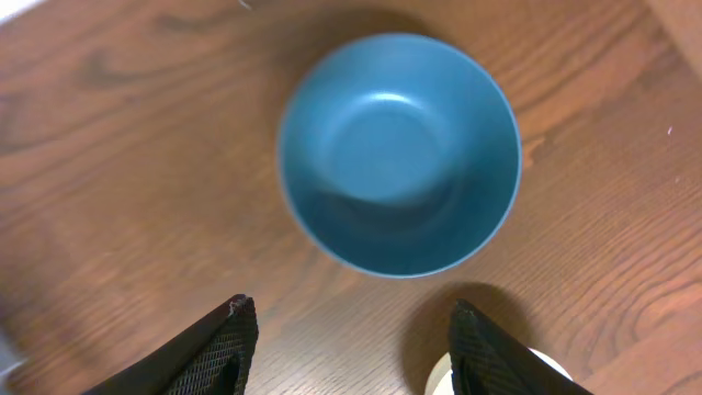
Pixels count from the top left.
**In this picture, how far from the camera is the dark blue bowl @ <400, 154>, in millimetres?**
It's 307 millimetres away.

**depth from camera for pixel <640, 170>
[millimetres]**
Looks like 316 millimetres.

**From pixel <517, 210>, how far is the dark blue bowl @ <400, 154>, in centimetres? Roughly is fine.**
The distance is about 11 centimetres.

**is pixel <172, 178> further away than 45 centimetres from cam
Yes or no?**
no

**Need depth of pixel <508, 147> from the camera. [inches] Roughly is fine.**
It's roughly 10 inches from the lens.

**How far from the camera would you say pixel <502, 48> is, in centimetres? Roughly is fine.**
It's roughly 32 centimetres from the lens.

